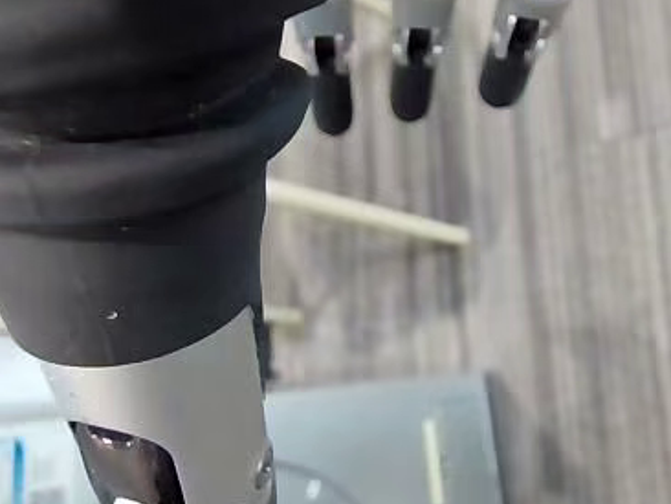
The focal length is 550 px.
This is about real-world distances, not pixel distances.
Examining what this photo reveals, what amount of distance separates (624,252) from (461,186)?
0.865 ft

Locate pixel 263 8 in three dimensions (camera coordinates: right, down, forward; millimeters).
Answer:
(-6, -21, 48)

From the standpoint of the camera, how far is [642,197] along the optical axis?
587 millimetres

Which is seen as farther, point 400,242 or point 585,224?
point 400,242

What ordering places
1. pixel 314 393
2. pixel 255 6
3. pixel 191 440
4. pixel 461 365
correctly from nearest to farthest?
1. pixel 255 6
2. pixel 191 440
3. pixel 314 393
4. pixel 461 365

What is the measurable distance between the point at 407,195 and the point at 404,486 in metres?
0.455

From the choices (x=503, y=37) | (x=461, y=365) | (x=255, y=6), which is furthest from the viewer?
(x=461, y=365)

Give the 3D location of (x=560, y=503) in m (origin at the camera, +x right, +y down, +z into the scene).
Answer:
(0.267, 0.297, 0.650)

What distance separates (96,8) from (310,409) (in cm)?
51.8

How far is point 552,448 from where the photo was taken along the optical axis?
26.05 inches

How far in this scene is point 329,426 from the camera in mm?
540

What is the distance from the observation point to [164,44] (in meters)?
0.045

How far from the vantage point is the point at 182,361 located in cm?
6.6

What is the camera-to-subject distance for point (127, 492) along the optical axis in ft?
0.237

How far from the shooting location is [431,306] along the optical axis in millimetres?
835

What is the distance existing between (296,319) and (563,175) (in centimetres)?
63.1

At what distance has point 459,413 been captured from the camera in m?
0.659

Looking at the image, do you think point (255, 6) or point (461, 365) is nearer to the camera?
point (255, 6)

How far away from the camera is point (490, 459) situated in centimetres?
67.3

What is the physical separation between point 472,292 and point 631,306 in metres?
0.227

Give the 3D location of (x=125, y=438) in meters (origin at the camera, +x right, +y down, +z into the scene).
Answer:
(-0.023, 0.021, 0.068)

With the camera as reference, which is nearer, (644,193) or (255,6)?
(255,6)

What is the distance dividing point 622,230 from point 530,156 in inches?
6.36
